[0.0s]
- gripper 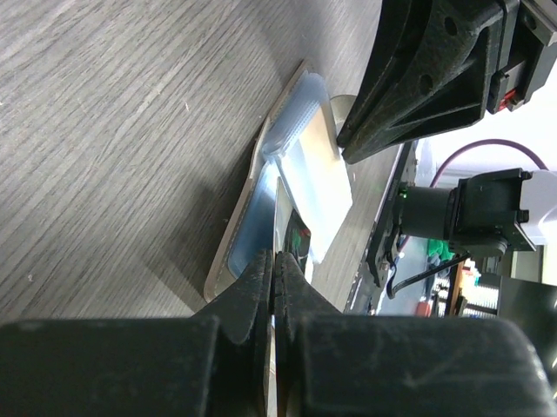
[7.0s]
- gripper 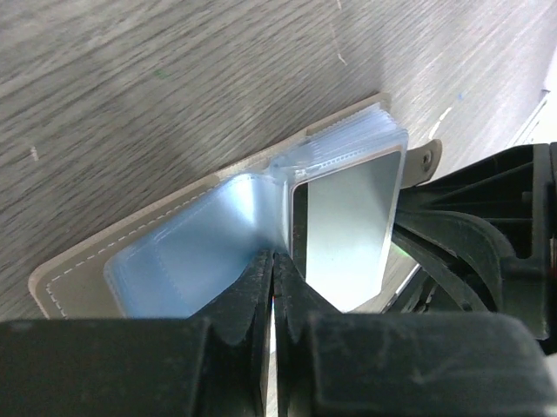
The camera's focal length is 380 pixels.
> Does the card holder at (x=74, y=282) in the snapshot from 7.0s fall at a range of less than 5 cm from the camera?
No.
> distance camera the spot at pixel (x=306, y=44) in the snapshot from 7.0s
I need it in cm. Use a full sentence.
The camera is separated from the spot at pixel (x=306, y=44) in the snapshot from 7.0s by 12.7 cm.
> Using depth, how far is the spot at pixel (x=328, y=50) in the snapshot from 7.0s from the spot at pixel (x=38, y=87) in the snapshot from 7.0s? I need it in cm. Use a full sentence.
Taking depth into account, the spot at pixel (x=328, y=50) in the snapshot from 7.0s and the spot at pixel (x=38, y=87) in the snapshot from 7.0s are 9.7 cm apart.
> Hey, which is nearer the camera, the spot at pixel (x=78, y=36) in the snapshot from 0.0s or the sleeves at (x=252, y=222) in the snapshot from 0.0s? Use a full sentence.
Between the spot at pixel (x=78, y=36) in the snapshot from 0.0s and the sleeves at (x=252, y=222) in the snapshot from 0.0s, the lens is nearest to the spot at pixel (x=78, y=36) in the snapshot from 0.0s.
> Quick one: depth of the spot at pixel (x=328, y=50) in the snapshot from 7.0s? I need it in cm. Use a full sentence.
The depth at the spot at pixel (x=328, y=50) in the snapshot from 7.0s is 13.7 cm.
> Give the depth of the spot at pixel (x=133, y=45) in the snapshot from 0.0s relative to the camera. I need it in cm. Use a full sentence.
The spot at pixel (x=133, y=45) in the snapshot from 0.0s sits 12.1 cm from the camera.
